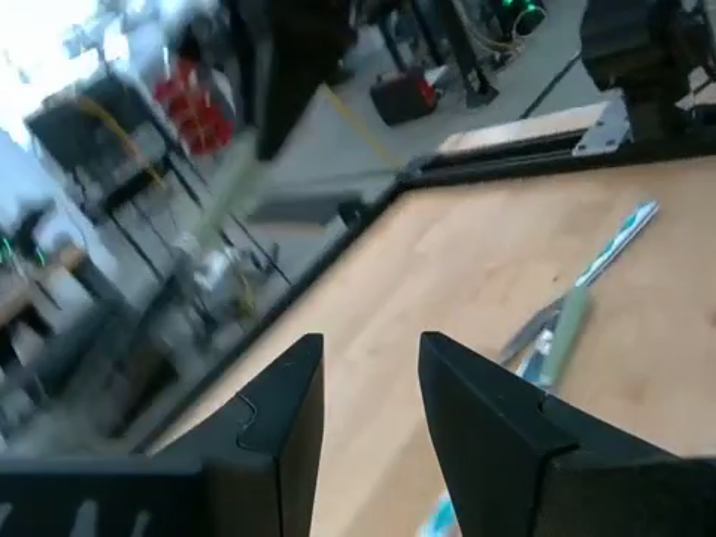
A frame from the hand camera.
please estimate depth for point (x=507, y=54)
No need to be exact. About 4.61 m.
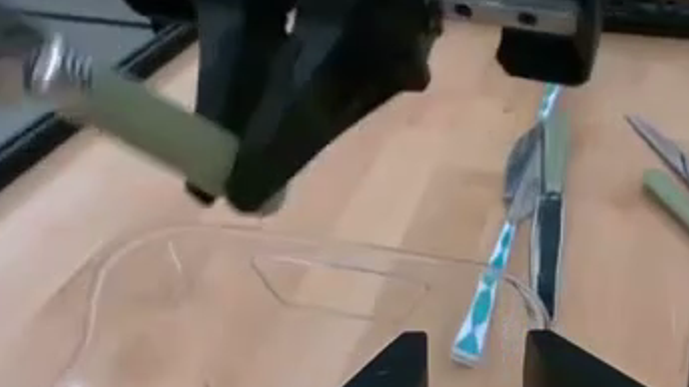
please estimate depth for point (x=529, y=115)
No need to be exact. About 0.54 m.
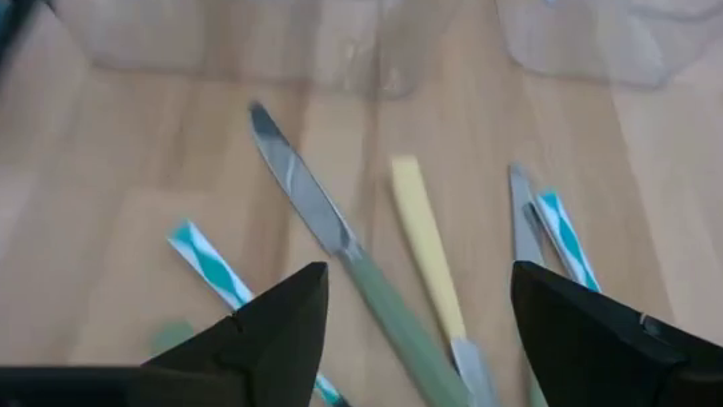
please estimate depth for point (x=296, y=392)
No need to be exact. About 0.08 m.
